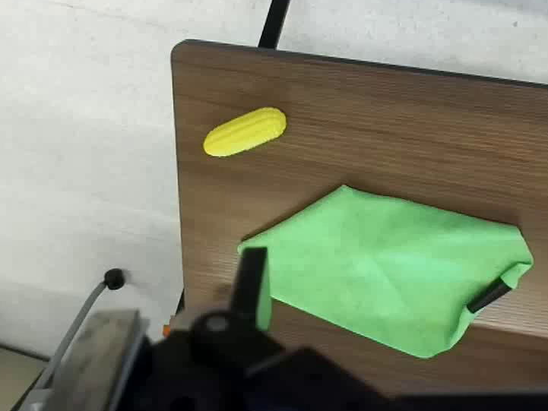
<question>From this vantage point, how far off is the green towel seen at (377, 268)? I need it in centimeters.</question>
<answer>61.4 cm</answer>
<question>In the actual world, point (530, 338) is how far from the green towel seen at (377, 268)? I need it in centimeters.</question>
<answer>19.6 cm</answer>
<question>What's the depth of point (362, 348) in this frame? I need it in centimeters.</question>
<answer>69.1 cm</answer>
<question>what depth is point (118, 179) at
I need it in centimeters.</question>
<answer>156.6 cm</answer>
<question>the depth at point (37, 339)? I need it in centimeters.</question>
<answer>205.2 cm</answer>
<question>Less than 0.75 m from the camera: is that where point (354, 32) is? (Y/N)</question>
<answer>N</answer>
